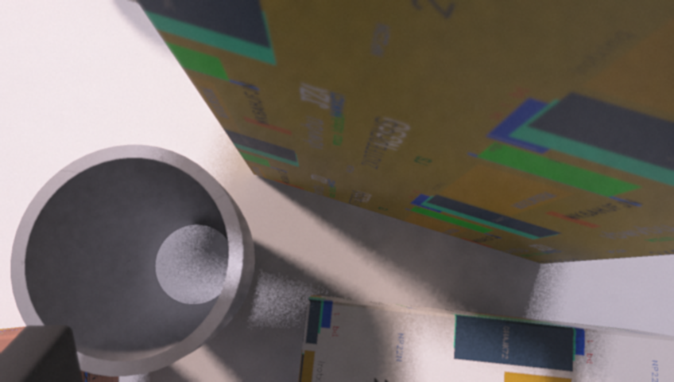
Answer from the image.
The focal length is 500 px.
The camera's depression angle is 80°.
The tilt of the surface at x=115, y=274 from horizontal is 79°.
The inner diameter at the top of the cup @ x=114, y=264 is 4.8 cm.
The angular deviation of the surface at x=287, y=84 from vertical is 0°.
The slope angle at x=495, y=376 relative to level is 0°.
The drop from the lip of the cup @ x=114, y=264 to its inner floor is 6.3 cm.
